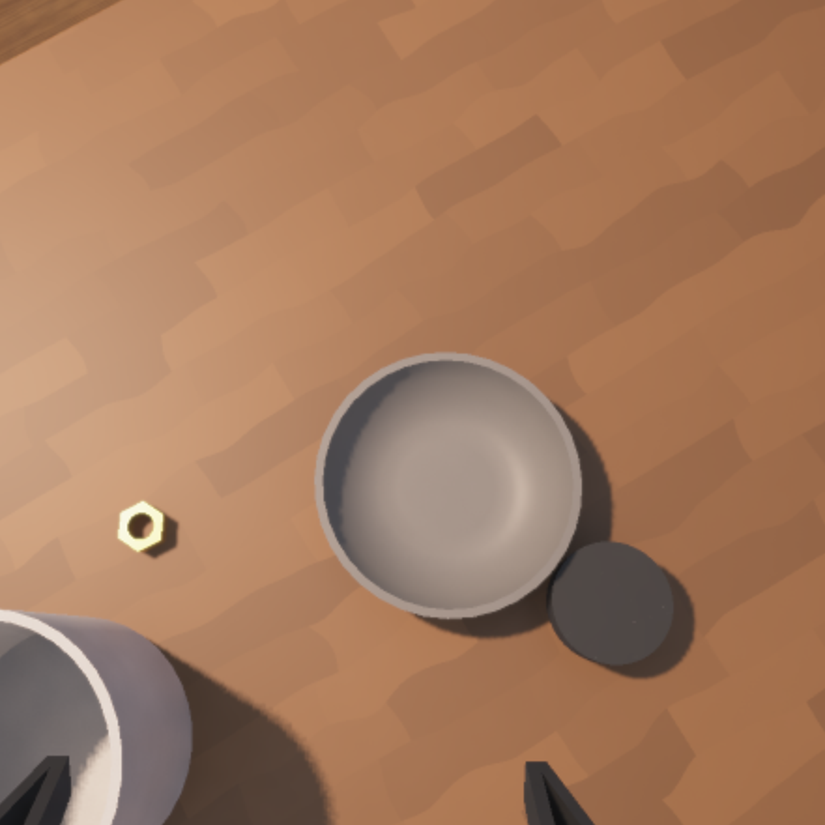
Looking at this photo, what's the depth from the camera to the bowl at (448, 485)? approximately 39.4 cm
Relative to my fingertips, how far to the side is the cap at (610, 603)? right 9.6 cm
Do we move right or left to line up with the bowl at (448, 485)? right
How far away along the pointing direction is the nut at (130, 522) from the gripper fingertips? approximately 22.7 cm
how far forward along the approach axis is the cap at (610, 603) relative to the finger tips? approximately 19.4 cm
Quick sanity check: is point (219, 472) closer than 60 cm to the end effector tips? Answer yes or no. yes
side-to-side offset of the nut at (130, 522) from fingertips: left 7.8 cm
